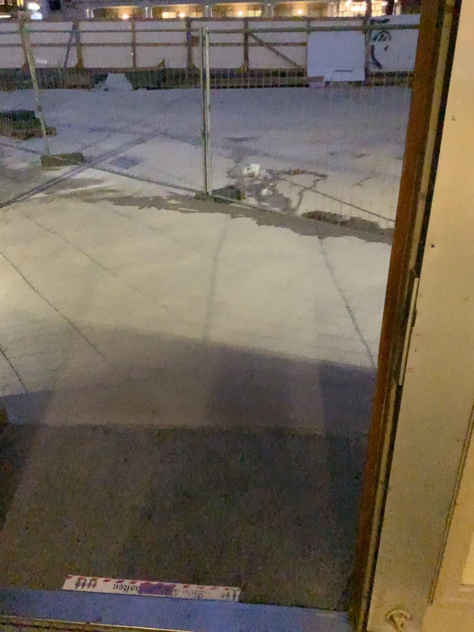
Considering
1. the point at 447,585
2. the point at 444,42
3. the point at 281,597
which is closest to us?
the point at 444,42

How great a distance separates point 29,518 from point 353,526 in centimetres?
111

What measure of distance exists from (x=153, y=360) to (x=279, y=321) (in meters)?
0.87

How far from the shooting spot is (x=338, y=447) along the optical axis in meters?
2.15

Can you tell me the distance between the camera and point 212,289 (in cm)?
383

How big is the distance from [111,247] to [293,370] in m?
2.72

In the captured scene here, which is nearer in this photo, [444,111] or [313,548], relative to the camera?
[444,111]

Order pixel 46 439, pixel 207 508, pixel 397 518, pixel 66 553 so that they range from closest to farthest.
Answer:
pixel 397 518
pixel 66 553
pixel 207 508
pixel 46 439

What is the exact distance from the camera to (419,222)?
34.2 inches

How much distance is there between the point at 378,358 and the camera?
1.11 m

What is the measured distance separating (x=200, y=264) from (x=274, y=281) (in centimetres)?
74

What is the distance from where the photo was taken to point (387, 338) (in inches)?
42.1

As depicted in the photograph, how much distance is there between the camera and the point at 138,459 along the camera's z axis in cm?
209

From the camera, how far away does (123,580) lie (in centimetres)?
160

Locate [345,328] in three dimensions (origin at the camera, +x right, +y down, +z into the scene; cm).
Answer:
(66, 12, 316)

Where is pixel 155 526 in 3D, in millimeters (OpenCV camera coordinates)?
(-274, 740, 1786)

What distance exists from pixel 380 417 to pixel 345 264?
10.5 ft

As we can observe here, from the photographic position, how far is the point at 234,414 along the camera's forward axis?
7.77 ft

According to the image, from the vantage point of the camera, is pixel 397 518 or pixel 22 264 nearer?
pixel 397 518

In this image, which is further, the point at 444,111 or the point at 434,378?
the point at 434,378

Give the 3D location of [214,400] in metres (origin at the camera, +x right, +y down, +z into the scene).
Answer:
(-0.10, 0.43, 2.48)

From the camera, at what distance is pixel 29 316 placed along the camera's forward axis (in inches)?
136

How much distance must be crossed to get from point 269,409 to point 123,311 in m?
1.49
